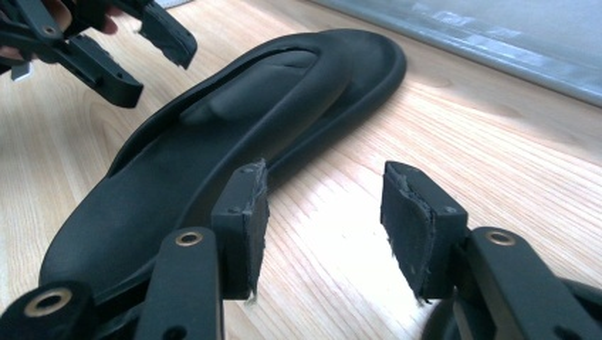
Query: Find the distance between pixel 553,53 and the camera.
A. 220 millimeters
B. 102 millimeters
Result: A
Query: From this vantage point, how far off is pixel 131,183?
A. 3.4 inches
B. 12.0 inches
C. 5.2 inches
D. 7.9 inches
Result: D
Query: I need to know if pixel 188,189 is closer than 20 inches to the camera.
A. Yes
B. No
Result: A
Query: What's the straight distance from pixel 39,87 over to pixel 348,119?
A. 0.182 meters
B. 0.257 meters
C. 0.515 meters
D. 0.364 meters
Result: D
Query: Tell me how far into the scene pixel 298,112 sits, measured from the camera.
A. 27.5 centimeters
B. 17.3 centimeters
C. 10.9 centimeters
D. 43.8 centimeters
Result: B
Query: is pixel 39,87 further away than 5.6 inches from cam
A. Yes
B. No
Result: A
